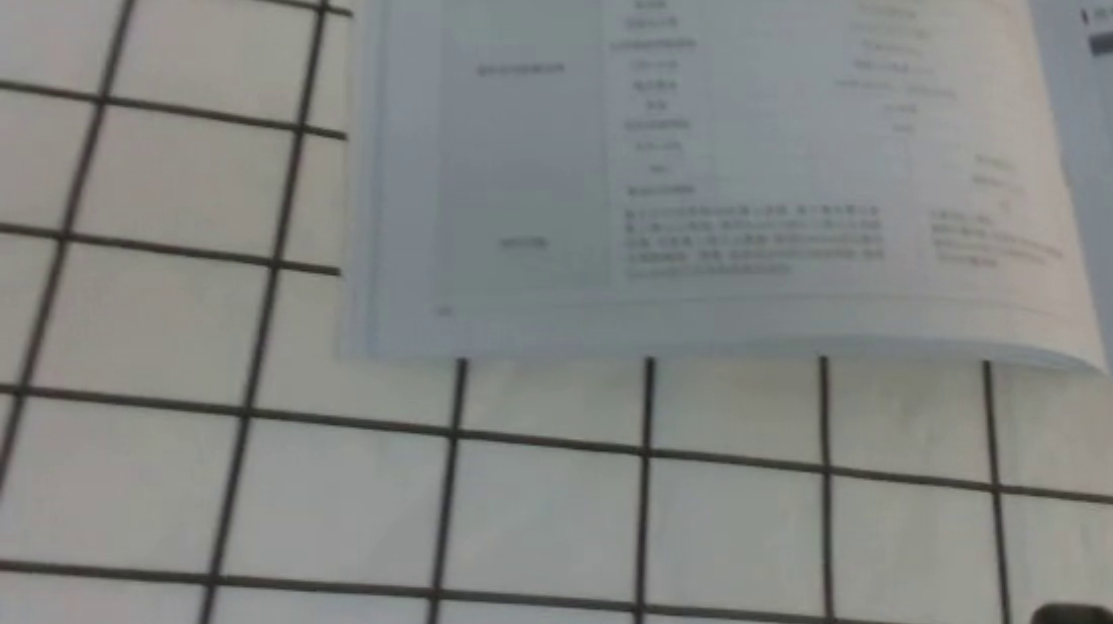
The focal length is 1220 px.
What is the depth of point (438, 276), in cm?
30.5
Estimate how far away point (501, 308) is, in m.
0.304
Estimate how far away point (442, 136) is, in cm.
32.0
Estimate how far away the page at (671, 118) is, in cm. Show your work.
Real span ~ 20.3 cm
Endpoints: (363, 115), (1050, 123)
Span in pixels = sqrt((1050 - 363)**2 + (123 - 115)**2) = 687 px
Depth = focal length * real span / span in pixels = 1220 * 20.3 / 687 = 36.0 cm
